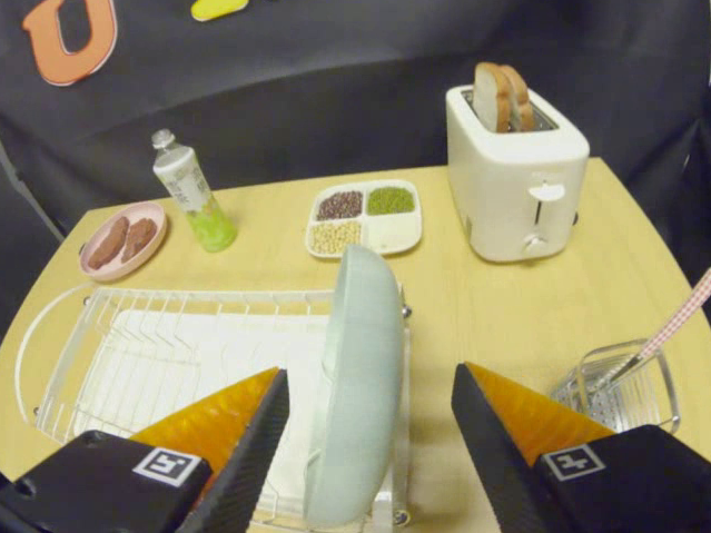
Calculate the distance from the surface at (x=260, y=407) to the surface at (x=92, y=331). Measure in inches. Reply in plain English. The direct distance between the surface at (x=260, y=407) and the surface at (x=92, y=331) works out to 18.9 inches.
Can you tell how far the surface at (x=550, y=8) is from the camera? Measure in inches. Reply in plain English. The surface at (x=550, y=8) has a depth from the camera of 15.3 inches.
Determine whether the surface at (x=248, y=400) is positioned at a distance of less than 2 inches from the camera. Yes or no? no
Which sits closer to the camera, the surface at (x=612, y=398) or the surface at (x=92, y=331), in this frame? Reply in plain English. Of the surface at (x=92, y=331) and the surface at (x=612, y=398), the one nearer the lens is the surface at (x=612, y=398).
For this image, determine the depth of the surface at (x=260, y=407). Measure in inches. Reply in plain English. The camera is separated from the surface at (x=260, y=407) by 4.5 inches.
